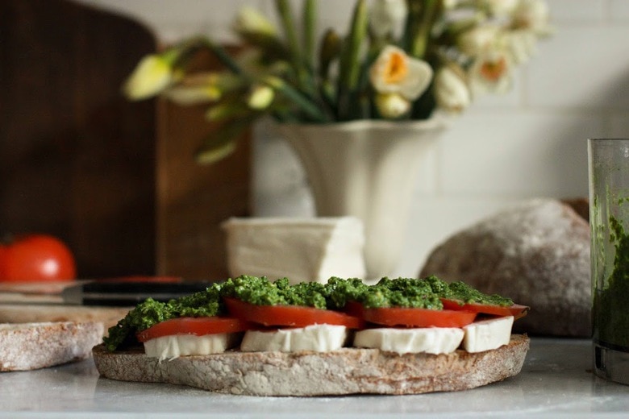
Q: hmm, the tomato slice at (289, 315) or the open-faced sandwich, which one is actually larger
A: open-faced sandwich
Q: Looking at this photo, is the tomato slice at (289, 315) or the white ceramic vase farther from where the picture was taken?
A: white ceramic vase
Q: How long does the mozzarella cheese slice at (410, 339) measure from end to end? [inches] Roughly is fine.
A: 2
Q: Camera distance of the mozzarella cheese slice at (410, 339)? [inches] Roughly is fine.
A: 27
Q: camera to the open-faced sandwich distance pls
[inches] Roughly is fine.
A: 27
